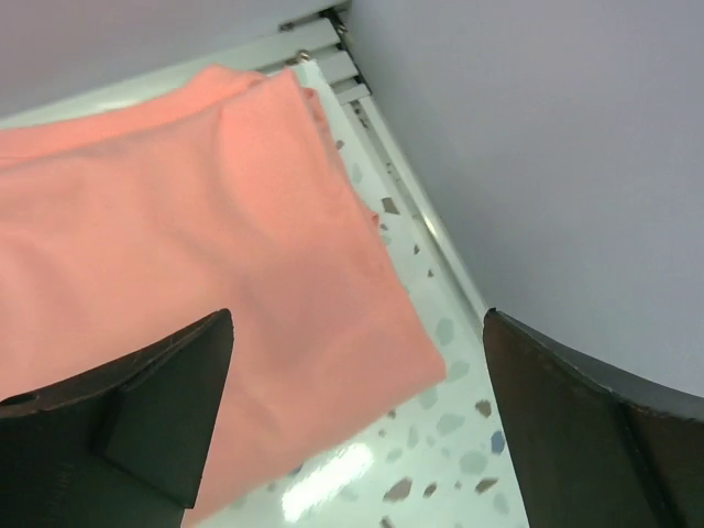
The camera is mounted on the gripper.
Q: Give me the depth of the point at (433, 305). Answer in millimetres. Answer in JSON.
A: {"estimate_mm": 312}
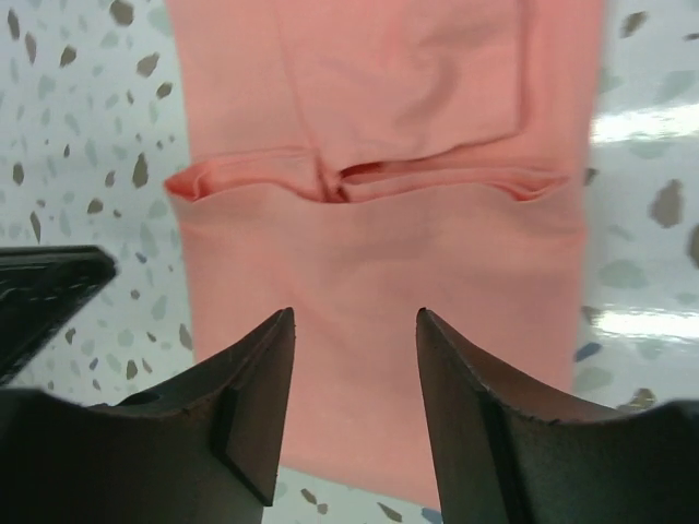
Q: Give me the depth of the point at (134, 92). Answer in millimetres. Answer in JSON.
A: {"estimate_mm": 287}
